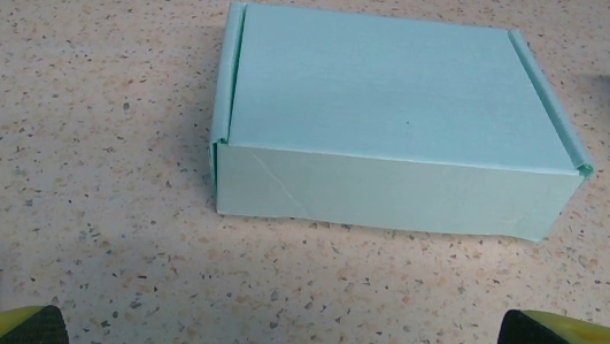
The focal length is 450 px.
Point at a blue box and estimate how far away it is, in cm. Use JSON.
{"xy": [391, 117], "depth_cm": 18.5}
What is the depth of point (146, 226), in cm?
19.2
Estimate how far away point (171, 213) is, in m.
0.197
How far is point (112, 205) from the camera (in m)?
0.197
